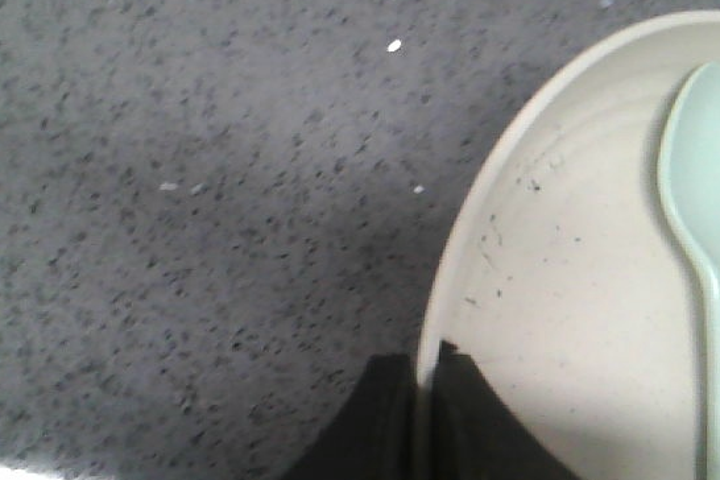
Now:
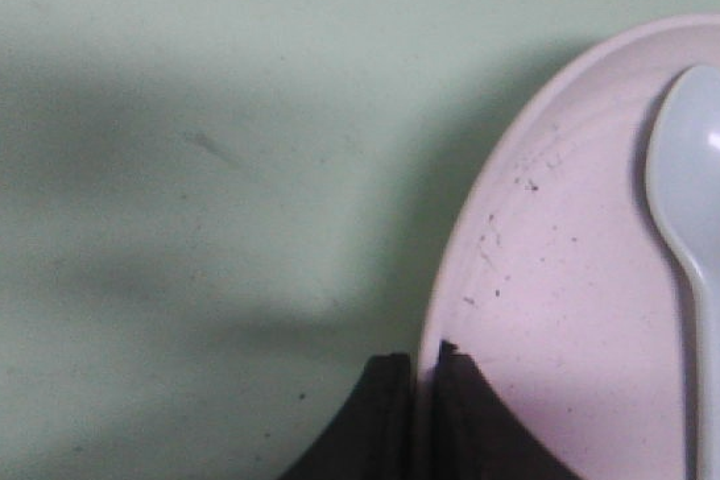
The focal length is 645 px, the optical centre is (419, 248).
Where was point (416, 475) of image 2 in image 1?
moved
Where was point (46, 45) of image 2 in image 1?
out of view
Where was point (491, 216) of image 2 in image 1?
moved
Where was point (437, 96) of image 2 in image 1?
out of view
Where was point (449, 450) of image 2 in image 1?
on the gripper
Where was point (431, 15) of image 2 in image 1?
out of view
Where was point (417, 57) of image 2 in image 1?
out of view
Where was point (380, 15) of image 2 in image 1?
out of view
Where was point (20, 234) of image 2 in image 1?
out of view
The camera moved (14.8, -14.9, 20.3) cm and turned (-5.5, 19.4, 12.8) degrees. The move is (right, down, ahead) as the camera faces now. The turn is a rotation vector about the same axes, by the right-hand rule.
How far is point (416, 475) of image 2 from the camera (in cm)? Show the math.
In image 1: it moved, so can't triangulate
Estimated depth ≈ 11.3 cm
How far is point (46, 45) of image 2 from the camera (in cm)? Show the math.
In image 1: out of view, so can't triangulate
Estimated depth ≈ 12.2 cm
